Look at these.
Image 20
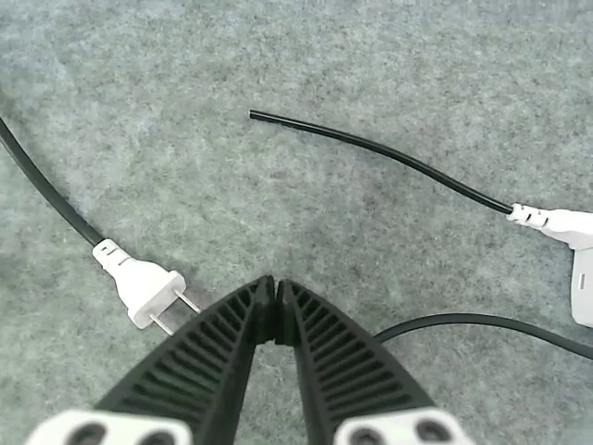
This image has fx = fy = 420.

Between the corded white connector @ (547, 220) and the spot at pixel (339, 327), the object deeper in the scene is the corded white connector @ (547, 220).
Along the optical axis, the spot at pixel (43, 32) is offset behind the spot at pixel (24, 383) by 4.6 cm.
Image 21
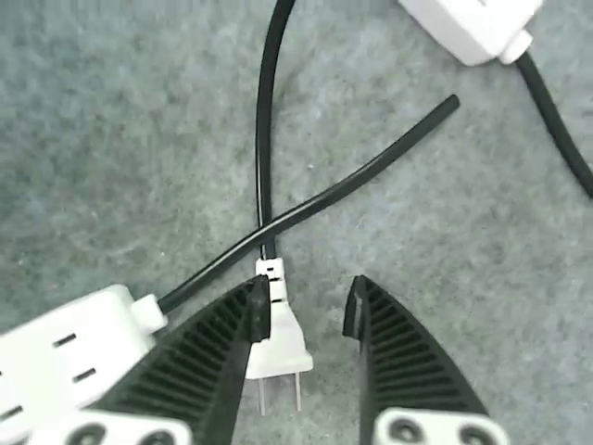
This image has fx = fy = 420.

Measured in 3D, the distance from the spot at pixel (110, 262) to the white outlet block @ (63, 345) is 3.3 cm.
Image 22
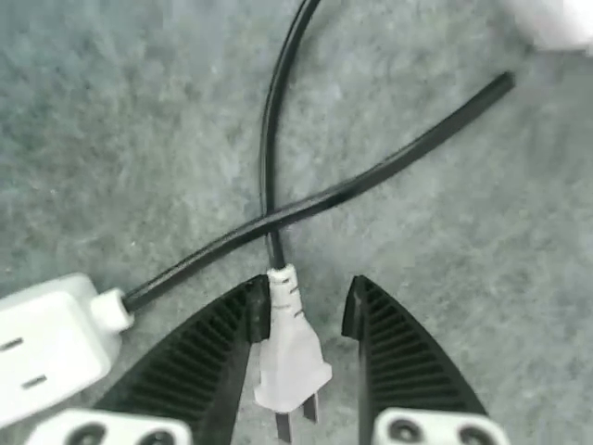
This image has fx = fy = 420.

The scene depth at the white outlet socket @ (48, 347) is 11.7 cm.
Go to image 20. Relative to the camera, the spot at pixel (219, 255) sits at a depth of 18.3 cm.
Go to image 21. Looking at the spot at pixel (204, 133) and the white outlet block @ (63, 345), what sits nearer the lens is the white outlet block @ (63, 345).
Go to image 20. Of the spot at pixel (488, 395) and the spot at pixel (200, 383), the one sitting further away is the spot at pixel (488, 395).
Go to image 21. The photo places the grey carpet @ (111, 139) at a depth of 15.1 cm.
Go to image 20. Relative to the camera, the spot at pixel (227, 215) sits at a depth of 18.8 cm.
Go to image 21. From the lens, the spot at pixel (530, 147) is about 17.0 cm away.
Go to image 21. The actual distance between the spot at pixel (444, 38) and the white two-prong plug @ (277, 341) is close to 12.6 cm.
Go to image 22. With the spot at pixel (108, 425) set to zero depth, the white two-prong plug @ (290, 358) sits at 5.8 cm.
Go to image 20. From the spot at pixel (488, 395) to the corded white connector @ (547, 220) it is 8.2 cm.
